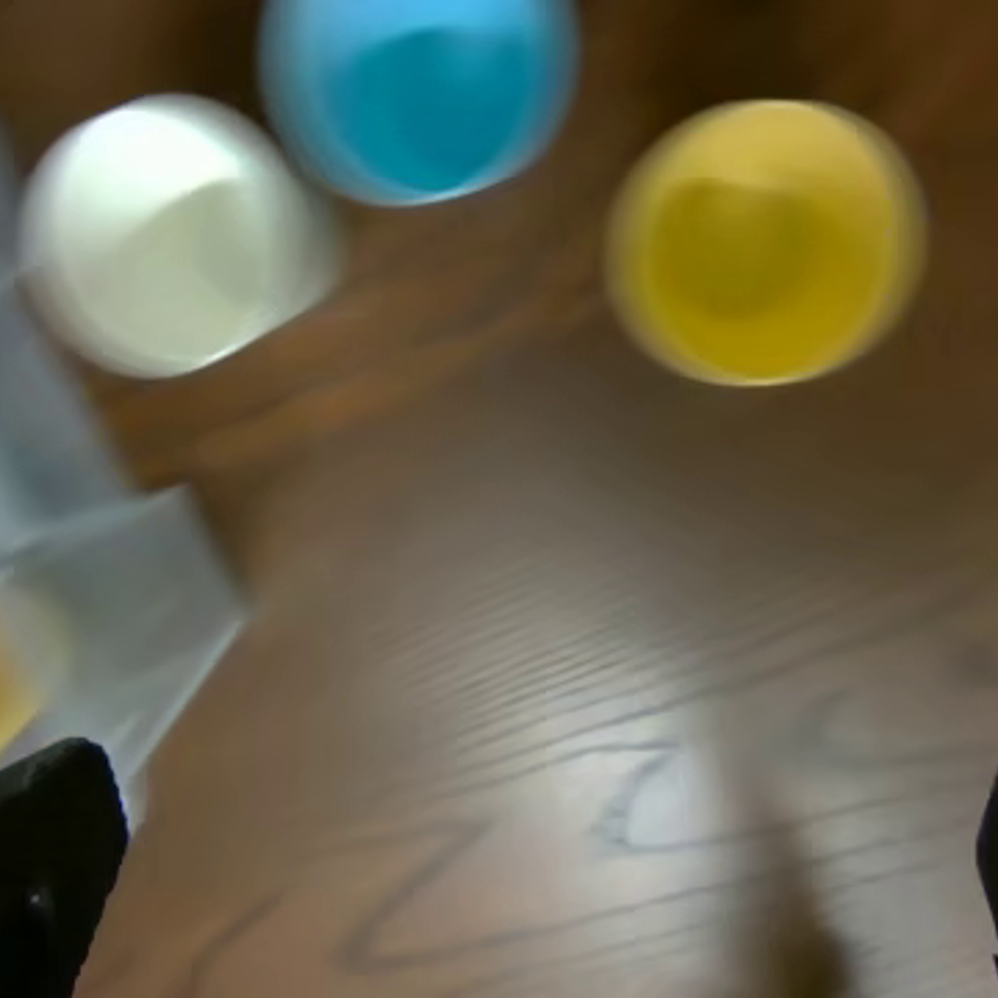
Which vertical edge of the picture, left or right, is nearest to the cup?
left
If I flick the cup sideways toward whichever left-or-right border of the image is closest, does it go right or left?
left
